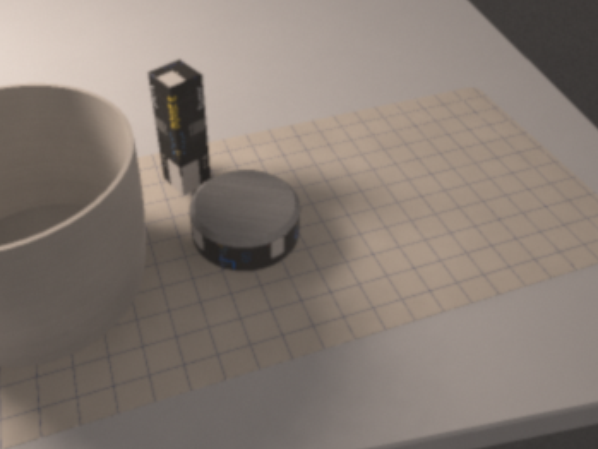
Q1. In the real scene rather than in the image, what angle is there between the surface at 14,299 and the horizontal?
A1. 88°

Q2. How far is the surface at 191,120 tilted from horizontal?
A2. 90°

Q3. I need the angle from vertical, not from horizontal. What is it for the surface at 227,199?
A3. 90°

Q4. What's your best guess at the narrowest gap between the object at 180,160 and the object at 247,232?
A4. 0.03 m

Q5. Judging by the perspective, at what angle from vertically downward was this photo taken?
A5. 45°

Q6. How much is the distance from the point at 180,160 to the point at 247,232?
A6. 0.10 m

